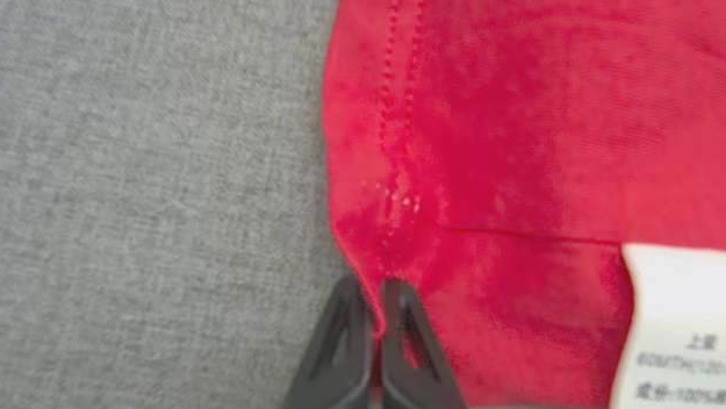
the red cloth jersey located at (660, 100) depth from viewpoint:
0.104 meters
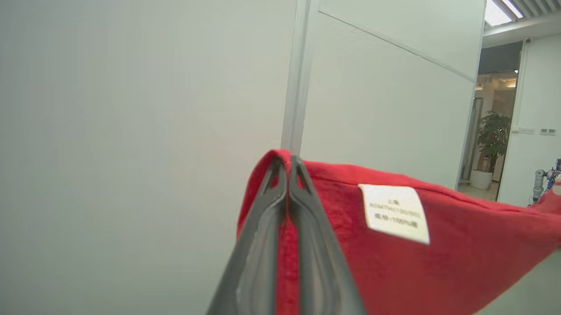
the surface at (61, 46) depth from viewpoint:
0.347 meters
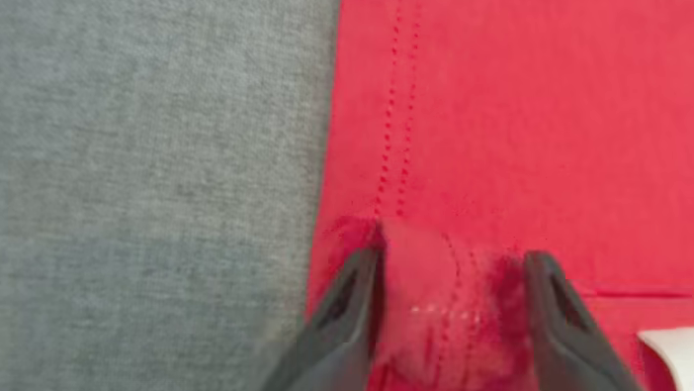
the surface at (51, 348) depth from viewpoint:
0.089 meters
